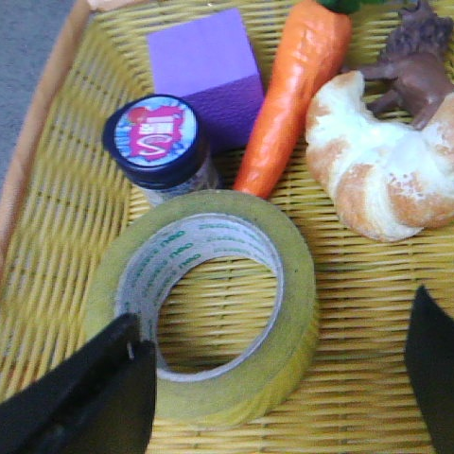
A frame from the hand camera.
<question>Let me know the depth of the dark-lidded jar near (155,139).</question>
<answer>9.2 in</answer>
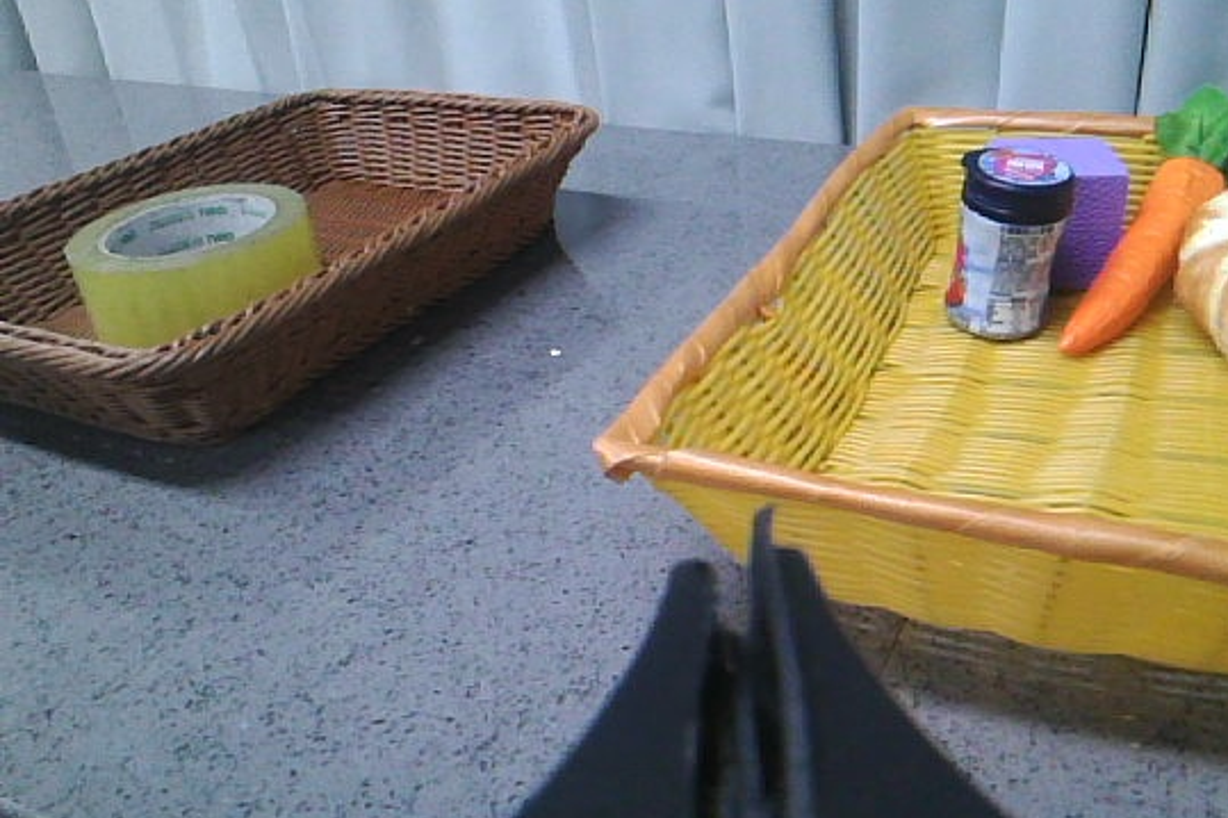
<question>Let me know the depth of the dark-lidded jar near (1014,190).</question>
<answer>18.9 in</answer>
